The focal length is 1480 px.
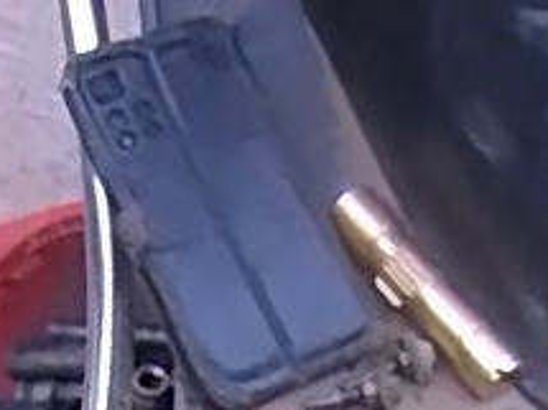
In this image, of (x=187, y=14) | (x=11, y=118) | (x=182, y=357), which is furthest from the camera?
(x=11, y=118)

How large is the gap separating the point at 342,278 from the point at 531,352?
0.264 feet

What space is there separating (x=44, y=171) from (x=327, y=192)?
547mm

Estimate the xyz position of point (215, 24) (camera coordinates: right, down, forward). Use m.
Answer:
(-0.025, -0.077, 0.629)

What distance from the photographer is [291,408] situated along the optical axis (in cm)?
59.5

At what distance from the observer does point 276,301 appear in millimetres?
600

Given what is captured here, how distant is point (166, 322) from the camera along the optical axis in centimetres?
59.5

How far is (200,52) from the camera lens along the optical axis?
24.64 inches

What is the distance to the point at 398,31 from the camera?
0.595m

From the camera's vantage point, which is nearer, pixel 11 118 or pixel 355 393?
pixel 355 393

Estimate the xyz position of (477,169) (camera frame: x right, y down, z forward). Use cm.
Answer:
(8.1, -1.4, 59.2)

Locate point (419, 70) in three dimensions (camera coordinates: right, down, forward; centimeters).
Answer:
(5.8, -5.4, 59.5)

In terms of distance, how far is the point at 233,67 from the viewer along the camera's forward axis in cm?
62.9

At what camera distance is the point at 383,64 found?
614 millimetres

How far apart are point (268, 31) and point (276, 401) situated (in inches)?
6.39

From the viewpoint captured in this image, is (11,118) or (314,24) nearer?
(314,24)

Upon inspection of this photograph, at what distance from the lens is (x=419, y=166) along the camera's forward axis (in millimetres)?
619

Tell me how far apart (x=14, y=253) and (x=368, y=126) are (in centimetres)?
31.7

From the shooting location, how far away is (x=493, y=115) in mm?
572

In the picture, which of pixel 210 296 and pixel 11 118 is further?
pixel 11 118

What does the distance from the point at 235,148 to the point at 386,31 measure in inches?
3.11

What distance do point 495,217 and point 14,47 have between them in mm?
733

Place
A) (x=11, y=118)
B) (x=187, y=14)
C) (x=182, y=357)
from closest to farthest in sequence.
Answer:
(x=182, y=357) < (x=187, y=14) < (x=11, y=118)
